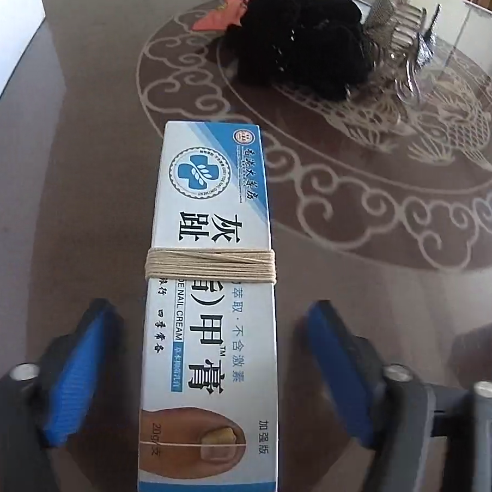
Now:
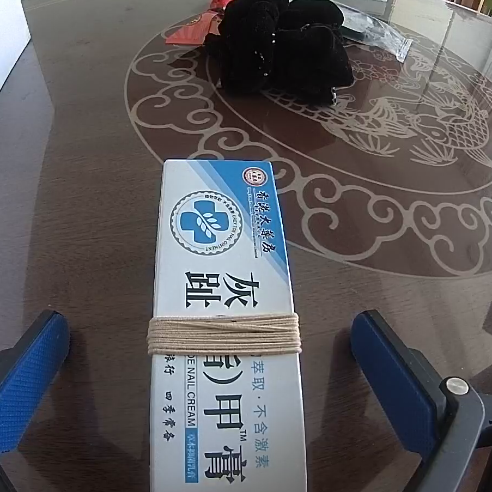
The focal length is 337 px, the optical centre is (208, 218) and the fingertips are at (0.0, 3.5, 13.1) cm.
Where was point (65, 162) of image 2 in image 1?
[76, 140]
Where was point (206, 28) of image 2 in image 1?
[225, 17]
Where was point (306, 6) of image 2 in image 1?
[326, 3]
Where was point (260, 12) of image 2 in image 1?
[283, 8]
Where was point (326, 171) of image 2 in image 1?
[325, 162]
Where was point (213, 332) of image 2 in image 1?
[201, 261]
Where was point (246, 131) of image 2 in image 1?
[251, 119]
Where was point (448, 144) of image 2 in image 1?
[447, 143]
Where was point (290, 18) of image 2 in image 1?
[310, 14]
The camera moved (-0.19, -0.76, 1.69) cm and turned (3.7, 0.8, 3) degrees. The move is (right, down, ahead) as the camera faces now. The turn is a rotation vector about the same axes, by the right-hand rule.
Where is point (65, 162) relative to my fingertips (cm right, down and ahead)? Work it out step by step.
In image 1: (76, 140)
Lens distortion: too large to triangulate
Estimated depth: about 16.6 cm
Right of the camera: about -7.6 cm
Down from the camera: about -3.0 cm
Offset = (right, down, depth) - fingertips = (-7.6, -3.0, 16.6) - (0.0, 3.5, 13.1) = (-7.6, -6.5, 3.5) cm
Between the fingers? no
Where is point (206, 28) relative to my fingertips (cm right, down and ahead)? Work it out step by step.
In image 1: (225, 17)
Lens distortion: too large to triangulate
Estimated depth: about 20.9 cm
Right of the camera: about -0.2 cm
Down from the camera: about -13.4 cm
Offset = (right, down, depth) - fingertips = (-0.2, -13.4, 20.9) - (0.0, 3.5, 13.1) = (-0.2, -16.9, 7.8) cm
Between the fingers? no
